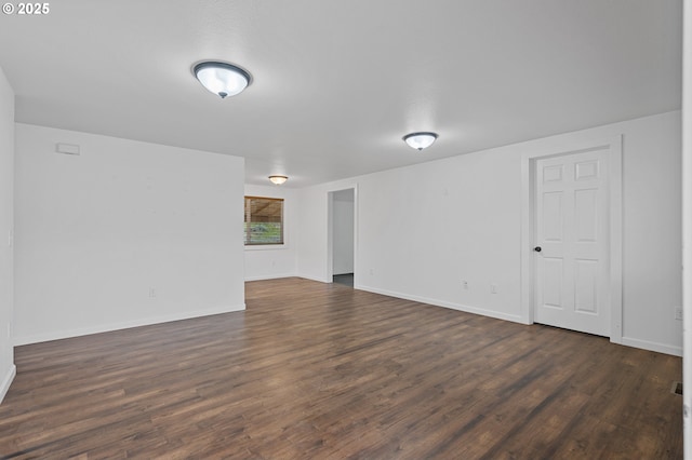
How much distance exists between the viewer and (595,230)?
387cm

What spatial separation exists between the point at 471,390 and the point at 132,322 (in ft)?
13.6

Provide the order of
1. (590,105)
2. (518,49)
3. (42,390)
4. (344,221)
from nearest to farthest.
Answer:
(518,49)
(42,390)
(590,105)
(344,221)

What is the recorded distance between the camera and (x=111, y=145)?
4.19 metres

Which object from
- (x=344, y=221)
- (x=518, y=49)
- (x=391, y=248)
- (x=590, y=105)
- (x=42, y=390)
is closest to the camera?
(x=518, y=49)

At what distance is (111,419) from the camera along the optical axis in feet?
7.14

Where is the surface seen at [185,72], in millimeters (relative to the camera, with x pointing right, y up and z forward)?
(-1194, 1170, 2453)

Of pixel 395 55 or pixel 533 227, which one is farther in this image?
pixel 533 227

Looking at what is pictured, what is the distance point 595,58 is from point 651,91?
1.01 meters

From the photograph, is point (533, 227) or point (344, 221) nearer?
point (533, 227)

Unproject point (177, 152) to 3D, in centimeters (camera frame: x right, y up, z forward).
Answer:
(-239, 110, 468)

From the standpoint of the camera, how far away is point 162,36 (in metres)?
1.99

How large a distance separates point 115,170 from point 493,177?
509 centimetres

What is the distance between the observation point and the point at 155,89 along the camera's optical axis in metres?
2.74

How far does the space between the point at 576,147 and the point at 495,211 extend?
4.03 feet

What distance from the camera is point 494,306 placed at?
472 centimetres

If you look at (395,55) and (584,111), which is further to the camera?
(584,111)

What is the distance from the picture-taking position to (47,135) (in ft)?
12.4

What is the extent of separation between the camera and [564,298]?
4.15 metres

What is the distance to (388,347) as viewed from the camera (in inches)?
138

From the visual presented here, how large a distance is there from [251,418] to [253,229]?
6636 mm

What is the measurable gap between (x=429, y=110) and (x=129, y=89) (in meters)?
2.66

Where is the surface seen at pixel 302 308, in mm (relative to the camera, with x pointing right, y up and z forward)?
(-708, -1267, 5332)
